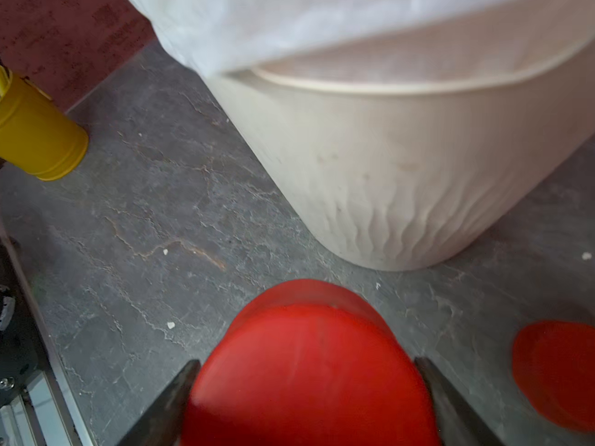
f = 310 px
Prompt: Now find how far the spot at pixel column 452, row 218 is from the red lid at column 307, row 354. Roughly is fine. Tell me briefly.
Response: 12 cm

Prompt: How far does the camera sit from the red lid at column 307, row 354? Roughly is fine. Tell me briefly.
Response: I'd say 8 cm.

Prompt: How far apart, point to point, are the spot at pixel column 134, row 297 and the spot at pixel column 561, row 229? Roughly is fine. Tell me briefly.
Response: I'd say 44 cm.

Prompt: Distance of the spot at pixel column 590, row 242 from camera < 20 cm? Write 1 for yes and 0 for no.
Response: 0

Prompt: Can you tell if the spot at pixel column 216, row 237 is closer to the camera than the spot at pixel column 245, row 344? Write 1 for yes and 0 for no.
Response: 0

Prompt: The spot at pixel column 570, row 333: less than 11 cm from camera? Write 1 for yes and 0 for no.
Response: 0

